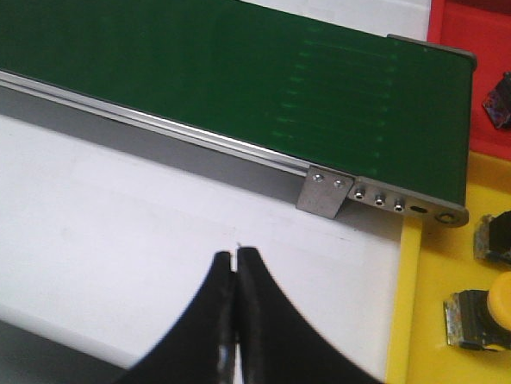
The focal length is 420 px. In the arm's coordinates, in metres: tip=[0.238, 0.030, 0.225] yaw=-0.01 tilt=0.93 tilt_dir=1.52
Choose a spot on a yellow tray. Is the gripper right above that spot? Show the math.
Yellow tray: pixel (416, 307)
Spot straight below the gripper: (228, 381)
Gap right in the image ≈ 0.144 m
Gap up in the image ≈ 0.049 m
Image right, in the arm's axes = (cos(yaw), sin(yaw)) = (cos(-0.01), sin(-0.01)) = (1.000, -0.010)
Image up, in the arm's axes = (-sin(yaw), cos(yaw)) = (0.010, 1.000)
Move = gap right * image right + gap up * image up = 0.144 * (1.000, -0.010) + 0.049 * (0.010, 1.000) = (0.144, 0.048) m
New position = tip + move = (0.238, 0.030) + (0.144, 0.048) = (0.382, 0.078) m
Length of the move = sqrt(0.144^2 + 0.048^2) = 0.152 m
Lined up (within 0.02 m)? 0.152 >= 0.02, so no
